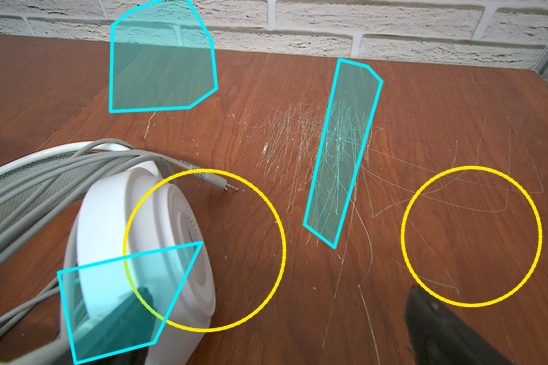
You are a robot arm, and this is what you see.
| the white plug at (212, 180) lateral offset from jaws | 0.054 meters to the left |
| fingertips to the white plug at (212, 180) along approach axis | 0.128 meters |
